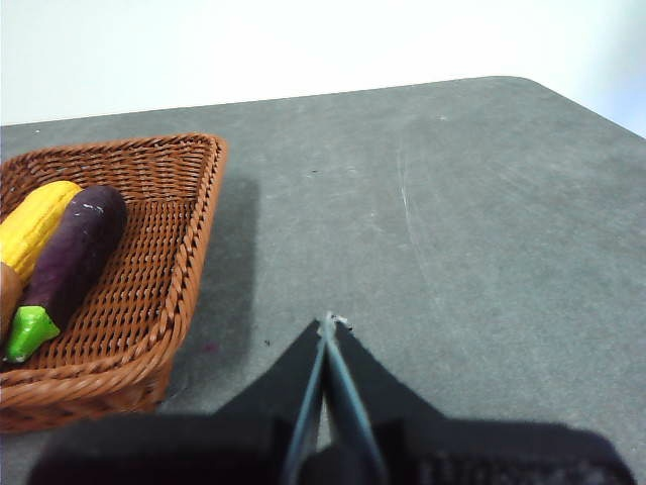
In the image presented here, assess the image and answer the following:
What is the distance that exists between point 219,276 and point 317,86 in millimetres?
465

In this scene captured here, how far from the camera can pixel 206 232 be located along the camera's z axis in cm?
29.1

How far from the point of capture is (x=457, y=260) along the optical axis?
13.53 inches

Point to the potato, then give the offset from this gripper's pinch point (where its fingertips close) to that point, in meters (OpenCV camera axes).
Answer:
(6, 293), offset (-0.186, 0.004, 0.128)

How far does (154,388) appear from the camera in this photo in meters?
0.242

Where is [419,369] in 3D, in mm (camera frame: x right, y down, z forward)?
(51, 74, 262)

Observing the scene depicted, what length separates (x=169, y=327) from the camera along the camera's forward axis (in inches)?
8.44

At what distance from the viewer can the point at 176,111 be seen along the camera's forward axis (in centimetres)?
67.9

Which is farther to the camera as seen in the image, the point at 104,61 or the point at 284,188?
the point at 104,61

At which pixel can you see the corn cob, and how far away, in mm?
[32,227], 324 mm

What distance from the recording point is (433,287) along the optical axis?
0.320 meters

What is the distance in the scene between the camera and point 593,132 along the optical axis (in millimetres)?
530

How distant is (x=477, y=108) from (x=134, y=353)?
56.0 centimetres

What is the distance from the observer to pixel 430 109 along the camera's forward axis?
0.629m

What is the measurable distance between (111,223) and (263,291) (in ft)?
0.425

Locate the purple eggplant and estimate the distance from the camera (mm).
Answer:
(71, 258), 302 mm

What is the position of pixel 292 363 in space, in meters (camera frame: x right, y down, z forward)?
(-0.008, 0.027, 0.100)

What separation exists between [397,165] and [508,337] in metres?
0.254

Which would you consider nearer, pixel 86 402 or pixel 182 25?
pixel 86 402

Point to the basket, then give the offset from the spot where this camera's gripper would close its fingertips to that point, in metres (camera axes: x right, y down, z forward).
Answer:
(163, 263), offset (-0.128, -0.009, 0.216)
